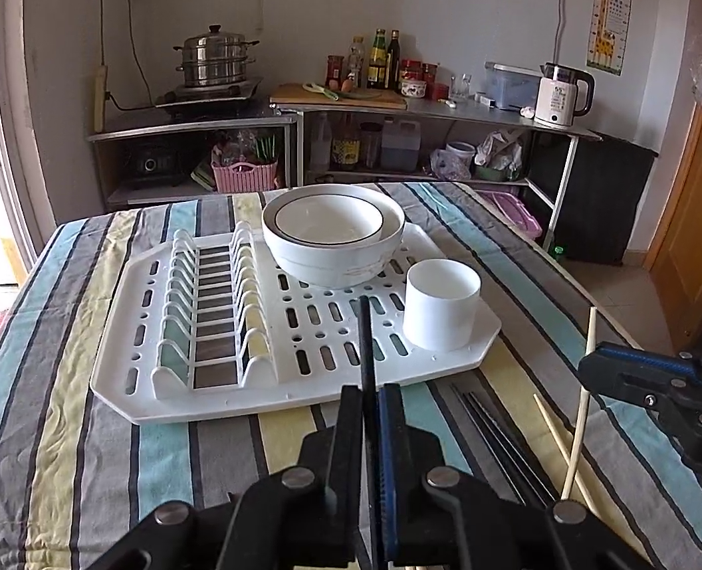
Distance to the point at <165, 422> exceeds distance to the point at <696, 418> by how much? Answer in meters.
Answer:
0.190
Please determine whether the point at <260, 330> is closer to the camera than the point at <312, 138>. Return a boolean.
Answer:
true
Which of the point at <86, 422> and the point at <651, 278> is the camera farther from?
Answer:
point at <651, 278>
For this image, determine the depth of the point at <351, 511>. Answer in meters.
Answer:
0.074
